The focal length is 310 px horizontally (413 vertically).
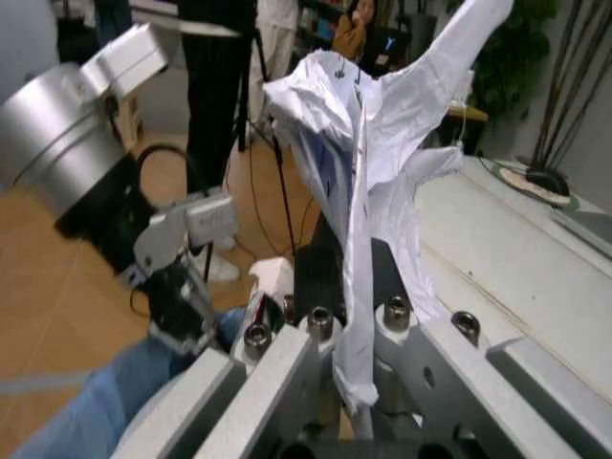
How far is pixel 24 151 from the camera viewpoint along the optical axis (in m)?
0.193

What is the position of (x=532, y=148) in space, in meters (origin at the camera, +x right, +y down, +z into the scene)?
(1.918, -0.520, 2.576)

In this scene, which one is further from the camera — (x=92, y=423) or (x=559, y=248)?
(x=559, y=248)

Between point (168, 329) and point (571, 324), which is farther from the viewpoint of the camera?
point (571, 324)

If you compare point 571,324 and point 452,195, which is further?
point 452,195

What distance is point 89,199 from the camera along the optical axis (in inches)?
8.20

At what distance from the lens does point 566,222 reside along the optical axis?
67.2 centimetres

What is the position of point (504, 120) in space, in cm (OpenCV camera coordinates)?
(184.0, -75.8, 281.6)

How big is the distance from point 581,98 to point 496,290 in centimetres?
263.6

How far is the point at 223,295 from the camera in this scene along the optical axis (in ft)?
5.062

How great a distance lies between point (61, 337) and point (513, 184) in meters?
1.560

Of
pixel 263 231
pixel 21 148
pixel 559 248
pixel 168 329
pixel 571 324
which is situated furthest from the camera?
pixel 263 231

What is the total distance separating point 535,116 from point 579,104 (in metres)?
0.321

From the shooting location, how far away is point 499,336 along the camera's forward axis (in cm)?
38.2

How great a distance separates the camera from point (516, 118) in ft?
8.906

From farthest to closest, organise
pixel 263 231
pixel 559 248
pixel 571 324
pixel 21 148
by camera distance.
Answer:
pixel 263 231 → pixel 559 248 → pixel 571 324 → pixel 21 148

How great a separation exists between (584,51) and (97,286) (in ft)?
10.709

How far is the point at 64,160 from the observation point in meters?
0.201

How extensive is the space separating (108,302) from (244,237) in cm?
79.7

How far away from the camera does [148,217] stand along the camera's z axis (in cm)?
23.3

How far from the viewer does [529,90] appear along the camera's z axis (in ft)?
8.578

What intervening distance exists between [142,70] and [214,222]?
9.7 centimetres

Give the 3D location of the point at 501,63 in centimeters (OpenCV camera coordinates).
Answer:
(161.3, -102.6, 250.2)
